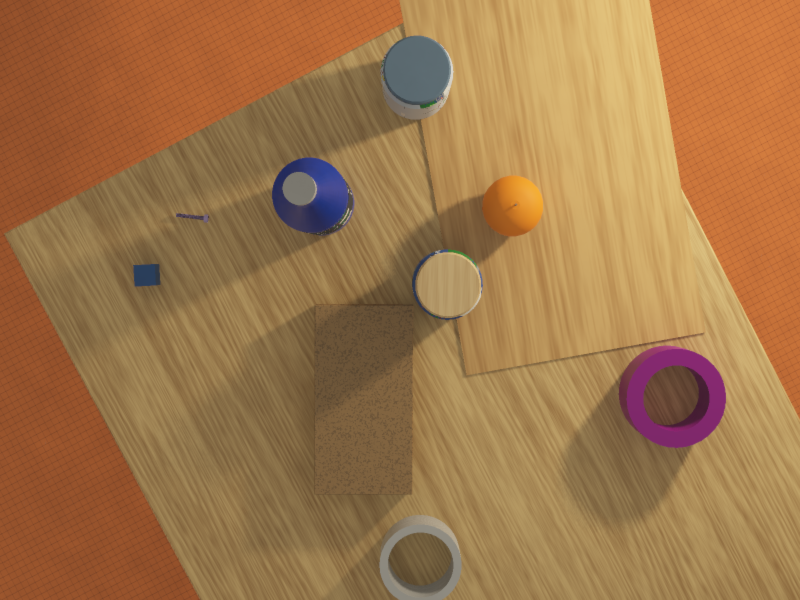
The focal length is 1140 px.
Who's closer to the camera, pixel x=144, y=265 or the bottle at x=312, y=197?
bottle at x=312, y=197
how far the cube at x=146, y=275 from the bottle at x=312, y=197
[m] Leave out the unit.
0.36
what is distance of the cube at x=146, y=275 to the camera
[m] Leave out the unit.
1.32
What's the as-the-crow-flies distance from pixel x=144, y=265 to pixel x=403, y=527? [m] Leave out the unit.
0.43
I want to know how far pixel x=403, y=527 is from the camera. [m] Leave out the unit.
1.31
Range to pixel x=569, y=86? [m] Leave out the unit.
1.33
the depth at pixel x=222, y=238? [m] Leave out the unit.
1.34
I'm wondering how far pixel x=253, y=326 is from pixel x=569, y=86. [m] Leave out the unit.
0.47
